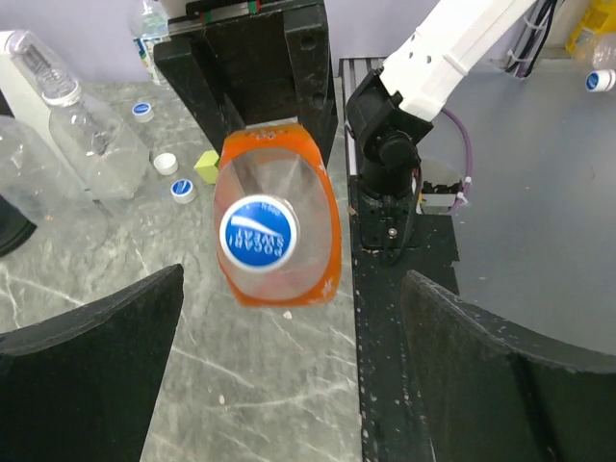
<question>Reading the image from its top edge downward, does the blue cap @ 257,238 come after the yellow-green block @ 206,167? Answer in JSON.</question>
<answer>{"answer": "yes"}</answer>
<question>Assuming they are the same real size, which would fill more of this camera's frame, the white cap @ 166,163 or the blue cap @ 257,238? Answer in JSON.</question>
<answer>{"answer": "the blue cap"}</answer>
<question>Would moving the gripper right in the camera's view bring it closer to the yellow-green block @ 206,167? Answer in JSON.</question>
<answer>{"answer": "no"}</answer>
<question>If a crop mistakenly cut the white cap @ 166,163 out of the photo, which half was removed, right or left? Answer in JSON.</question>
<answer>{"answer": "left"}</answer>
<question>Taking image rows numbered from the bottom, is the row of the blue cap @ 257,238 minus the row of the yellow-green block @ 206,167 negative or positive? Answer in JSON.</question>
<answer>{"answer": "negative"}</answer>
